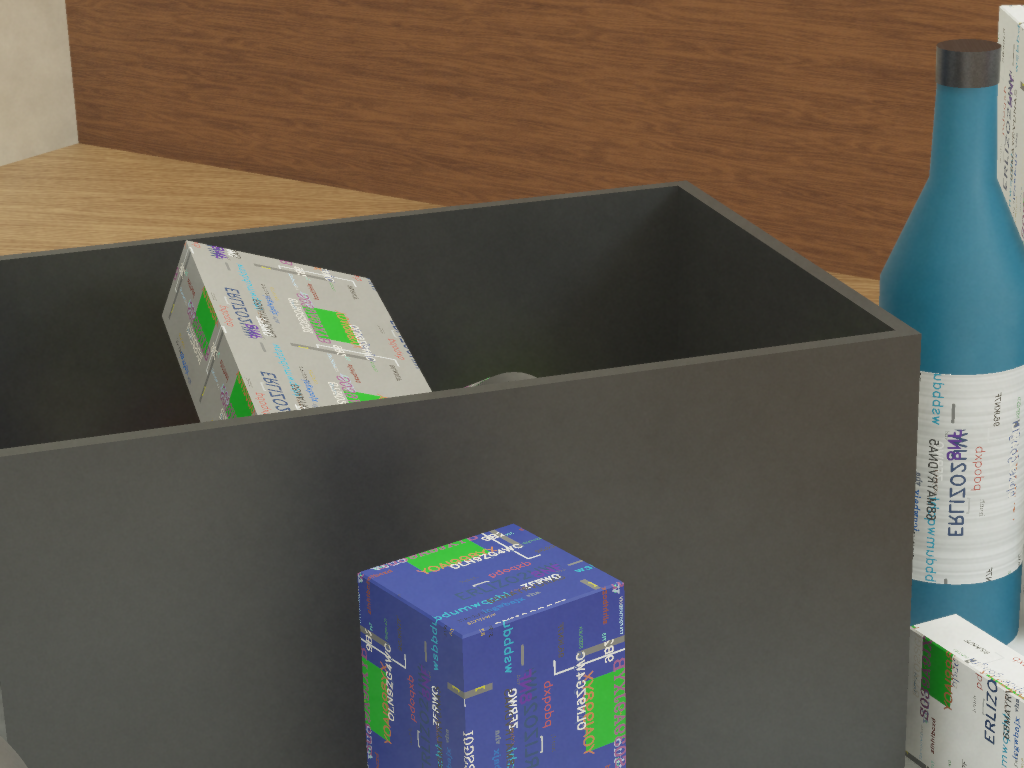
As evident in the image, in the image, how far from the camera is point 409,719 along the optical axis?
2.599 feet

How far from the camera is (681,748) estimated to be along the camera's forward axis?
95.4 cm

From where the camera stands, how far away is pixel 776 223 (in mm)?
4262

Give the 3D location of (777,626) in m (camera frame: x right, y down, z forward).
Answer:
(0.111, 0.102, 0.949)

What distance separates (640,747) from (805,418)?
0.156 meters

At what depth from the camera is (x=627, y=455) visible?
90.1 centimetres

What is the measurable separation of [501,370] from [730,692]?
26.1cm

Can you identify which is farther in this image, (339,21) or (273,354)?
(339,21)

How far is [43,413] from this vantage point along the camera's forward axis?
108.6 centimetres

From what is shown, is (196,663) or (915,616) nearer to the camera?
(196,663)

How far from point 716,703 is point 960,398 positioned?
22.3 centimetres

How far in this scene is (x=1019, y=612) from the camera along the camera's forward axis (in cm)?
115.3

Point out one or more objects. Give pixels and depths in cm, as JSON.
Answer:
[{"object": "bottle", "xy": [965, 356], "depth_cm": 107.5}]

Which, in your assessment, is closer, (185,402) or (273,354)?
(273,354)

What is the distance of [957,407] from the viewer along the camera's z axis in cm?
108.4

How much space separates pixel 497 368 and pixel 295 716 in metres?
0.303

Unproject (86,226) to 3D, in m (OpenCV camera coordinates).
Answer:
(-0.875, -0.324, 4.647)

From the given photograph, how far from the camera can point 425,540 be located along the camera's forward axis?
886mm
